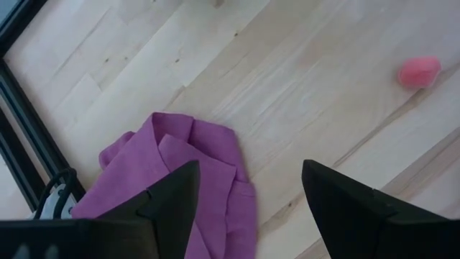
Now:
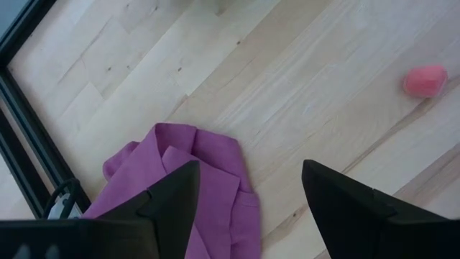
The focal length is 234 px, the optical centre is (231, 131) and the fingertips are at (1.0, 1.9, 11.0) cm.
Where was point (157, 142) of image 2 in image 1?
[153, 131]
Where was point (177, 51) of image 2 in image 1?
[175, 42]
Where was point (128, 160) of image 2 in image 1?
[124, 150]
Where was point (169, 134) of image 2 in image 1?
[166, 123]
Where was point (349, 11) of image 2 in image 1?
[345, 5]
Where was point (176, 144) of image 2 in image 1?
[173, 133]
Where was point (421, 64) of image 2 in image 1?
[416, 56]
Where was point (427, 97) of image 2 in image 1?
[421, 88]
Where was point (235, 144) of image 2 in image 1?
[231, 134]
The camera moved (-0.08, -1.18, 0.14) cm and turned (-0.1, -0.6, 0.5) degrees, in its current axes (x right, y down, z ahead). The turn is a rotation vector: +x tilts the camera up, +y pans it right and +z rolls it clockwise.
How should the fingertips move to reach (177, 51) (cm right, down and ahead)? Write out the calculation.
Same point in image 1: (175, 42)
Lens distortion: small
Corrected for the turn = (175, 42) rotated by (0.1, 0.6, -0.5) degrees = (177, 42)
Disparity in y = 42 - 51 = -9 px, too small to triangulate
Estimated depth ~ 31.1 cm
Right of the camera = (x - centre x) * depth / focal length = (177 - 231) * 31.1 / 234 = -7.2 cm
Down from the camera = (y - centre y) * depth / focal length = (51 - 131) * 31.1 / 234 = -10.6 cm
Offset = (right, down, depth) - fingertips = (-7.2, -10.6, 31.1) - (1.0, 1.9, 11.0) = (-8.2, -12.5, 20.1) cm
Between the fingers? no
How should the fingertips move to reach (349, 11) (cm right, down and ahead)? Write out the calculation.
Same point in image 1: (345, 5)
Lens distortion: small
Corrected for the turn = (345, 5) rotated by (0.1, 0.6, -0.5) degrees = (347, 3)
Disparity in y = 3 - 11 = -8 px, too small to triangulate
Estimated depth ~ 25.2 cm
Right of the camera ~ 12.9 cm
Down from the camera ~ -13.1 cm
Offset = (right, down, depth) - fingertips = (12.9, -13.1, 25.2) - (1.0, 1.9, 11.0) = (11.9, -15.0, 14.2) cm
Between the fingers? no
